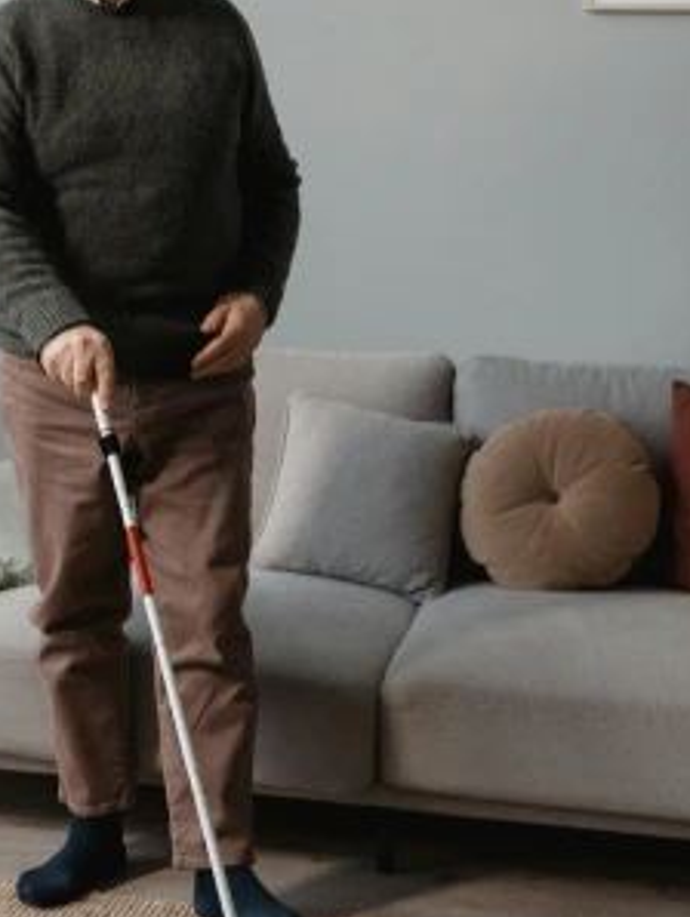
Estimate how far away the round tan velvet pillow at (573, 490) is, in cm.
331.4
